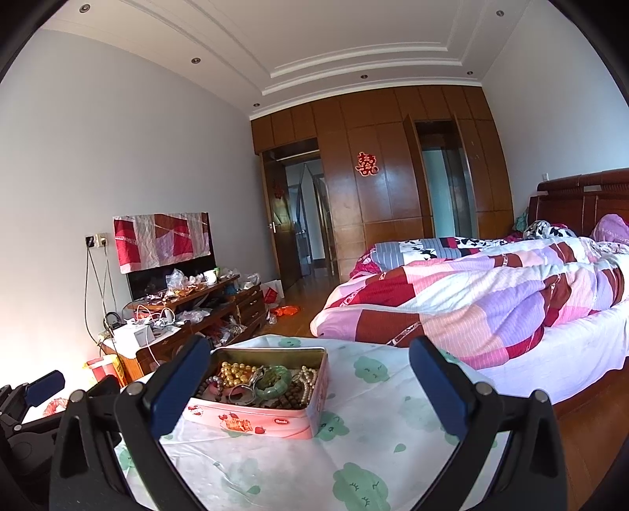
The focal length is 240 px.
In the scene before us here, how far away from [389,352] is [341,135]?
3204mm

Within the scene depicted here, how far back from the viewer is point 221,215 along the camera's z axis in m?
2.414

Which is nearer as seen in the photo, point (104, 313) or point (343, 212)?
point (104, 313)

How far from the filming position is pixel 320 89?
8.881 ft

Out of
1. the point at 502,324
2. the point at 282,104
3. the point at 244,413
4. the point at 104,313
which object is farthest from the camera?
the point at 282,104

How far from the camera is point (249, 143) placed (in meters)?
3.135

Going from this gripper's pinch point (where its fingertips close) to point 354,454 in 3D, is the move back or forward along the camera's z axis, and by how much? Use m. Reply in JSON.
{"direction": "forward", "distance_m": 0.061}

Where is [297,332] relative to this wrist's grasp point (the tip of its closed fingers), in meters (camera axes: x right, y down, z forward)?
(-0.087, 0.509, 1.870)

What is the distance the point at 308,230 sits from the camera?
439.5 cm

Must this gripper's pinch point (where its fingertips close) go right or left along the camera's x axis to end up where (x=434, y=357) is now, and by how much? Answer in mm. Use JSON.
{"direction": "right", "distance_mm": 48}

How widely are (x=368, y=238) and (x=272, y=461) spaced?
3060 mm

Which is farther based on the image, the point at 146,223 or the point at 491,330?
the point at 146,223

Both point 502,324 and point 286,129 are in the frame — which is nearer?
point 502,324

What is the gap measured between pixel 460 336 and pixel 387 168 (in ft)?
9.293

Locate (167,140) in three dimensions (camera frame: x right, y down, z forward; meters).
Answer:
(-1.269, -1.161, 1.701)

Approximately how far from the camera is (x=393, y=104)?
8.463ft

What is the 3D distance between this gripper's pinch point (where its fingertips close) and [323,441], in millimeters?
181

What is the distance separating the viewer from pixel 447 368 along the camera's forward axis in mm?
72

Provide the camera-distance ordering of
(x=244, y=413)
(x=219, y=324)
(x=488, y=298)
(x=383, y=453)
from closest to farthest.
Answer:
(x=383, y=453)
(x=244, y=413)
(x=488, y=298)
(x=219, y=324)

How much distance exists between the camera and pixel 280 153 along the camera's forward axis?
137.18 inches

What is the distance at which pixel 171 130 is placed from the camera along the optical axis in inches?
68.45

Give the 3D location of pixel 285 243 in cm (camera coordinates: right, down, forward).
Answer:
(-33.9, -38.6, 372.4)

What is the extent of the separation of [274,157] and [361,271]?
9.937 ft

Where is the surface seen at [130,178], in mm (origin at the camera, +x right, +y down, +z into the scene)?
(-1325, -673, 1356)

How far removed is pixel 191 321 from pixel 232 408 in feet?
4.198

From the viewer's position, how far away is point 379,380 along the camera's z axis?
30.5 centimetres

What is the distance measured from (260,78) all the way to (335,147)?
4.615ft
